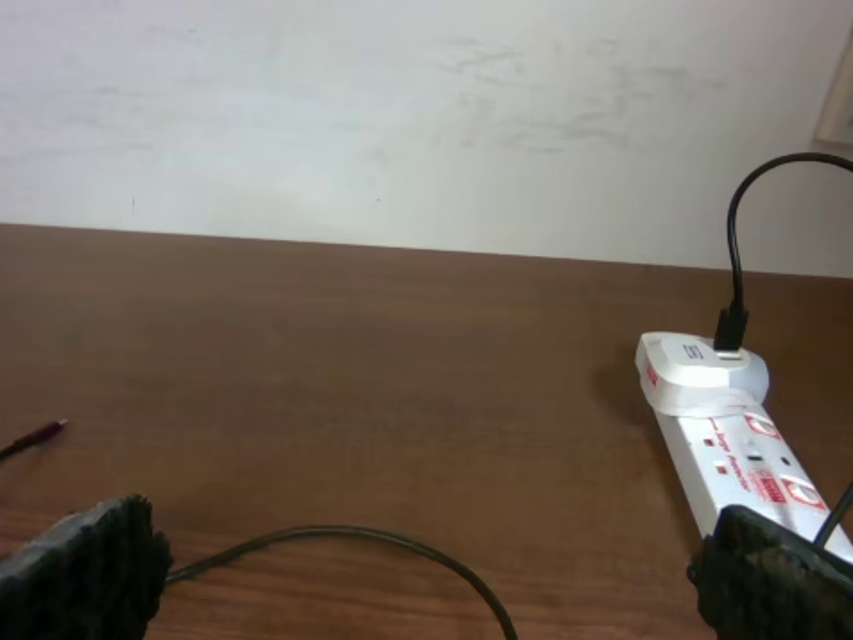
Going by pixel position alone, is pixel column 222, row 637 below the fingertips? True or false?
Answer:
true
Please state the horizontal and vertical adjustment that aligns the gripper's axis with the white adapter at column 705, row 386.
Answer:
159 mm to the right; 111 mm down
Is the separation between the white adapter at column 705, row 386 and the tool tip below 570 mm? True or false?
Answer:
true
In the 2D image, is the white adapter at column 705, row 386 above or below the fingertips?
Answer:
above
